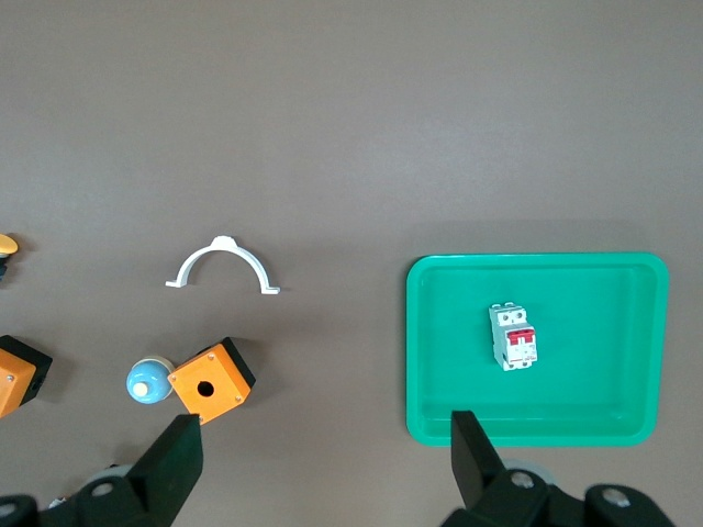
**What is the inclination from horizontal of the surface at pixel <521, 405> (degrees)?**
2 degrees

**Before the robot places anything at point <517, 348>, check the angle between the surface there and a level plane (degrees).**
4 degrees

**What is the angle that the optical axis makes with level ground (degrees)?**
81 degrees

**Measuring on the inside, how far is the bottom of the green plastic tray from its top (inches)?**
1.1 inches

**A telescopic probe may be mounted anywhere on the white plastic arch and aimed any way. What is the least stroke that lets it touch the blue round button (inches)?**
4.2 inches

